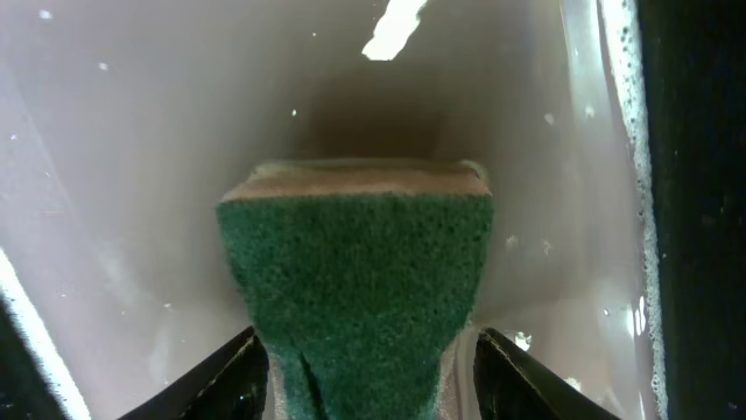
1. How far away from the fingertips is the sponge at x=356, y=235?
about 40 mm
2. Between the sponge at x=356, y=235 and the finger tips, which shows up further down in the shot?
the finger tips
